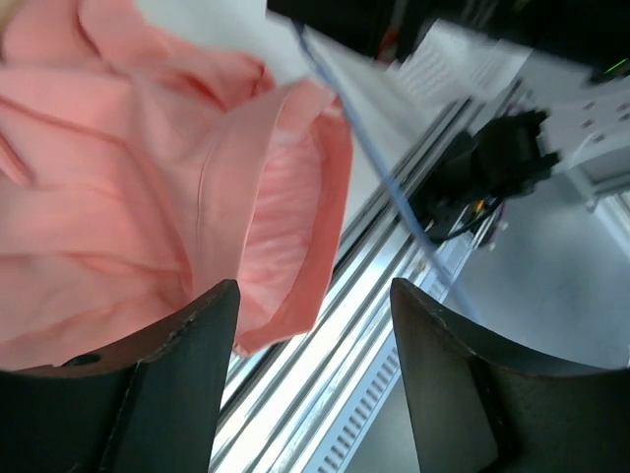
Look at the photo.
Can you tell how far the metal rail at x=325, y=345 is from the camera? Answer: 401mm
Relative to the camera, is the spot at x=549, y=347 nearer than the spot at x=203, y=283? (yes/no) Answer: no
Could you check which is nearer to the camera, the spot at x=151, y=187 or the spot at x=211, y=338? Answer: the spot at x=211, y=338
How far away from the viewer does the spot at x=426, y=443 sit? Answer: 103mm
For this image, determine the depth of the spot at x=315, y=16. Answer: 231mm
